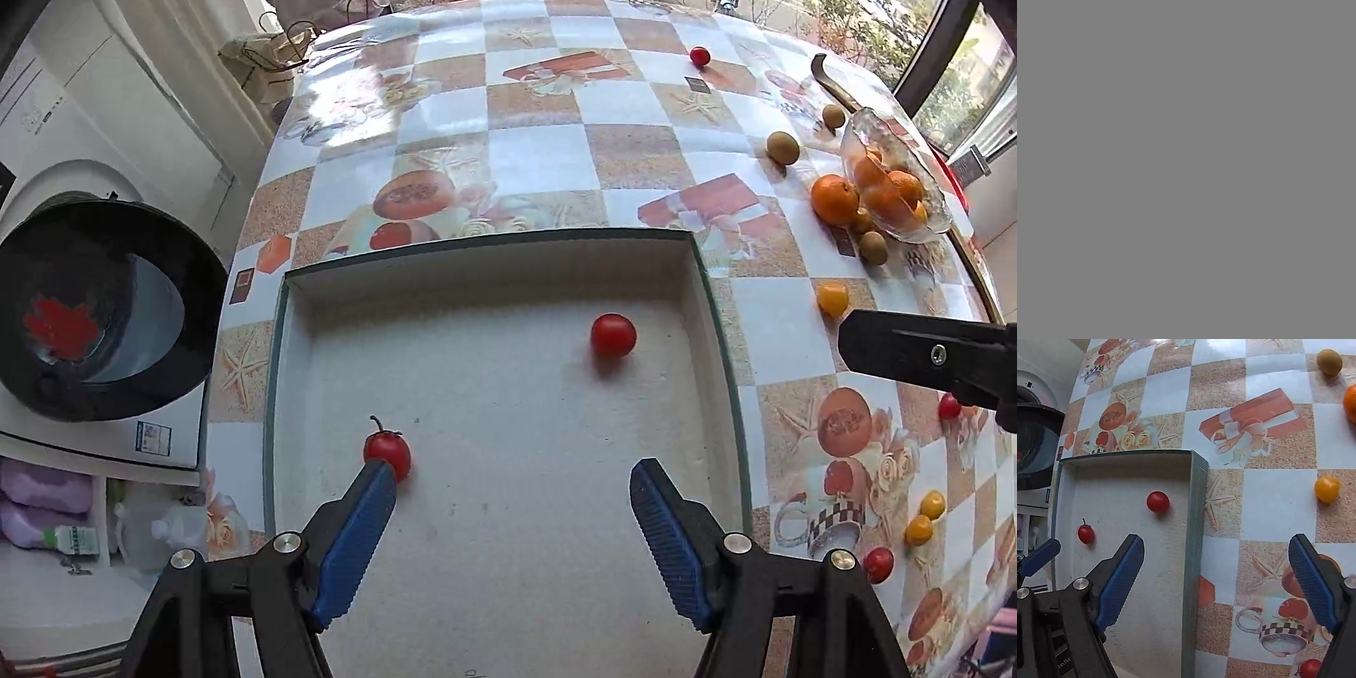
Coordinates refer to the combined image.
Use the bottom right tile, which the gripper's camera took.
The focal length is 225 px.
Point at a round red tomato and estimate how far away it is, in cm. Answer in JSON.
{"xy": [1158, 502], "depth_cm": 20.6}
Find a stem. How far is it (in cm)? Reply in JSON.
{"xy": [1084, 522], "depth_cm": 25.2}
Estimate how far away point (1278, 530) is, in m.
0.18
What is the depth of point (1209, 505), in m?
0.21
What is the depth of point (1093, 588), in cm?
6.8
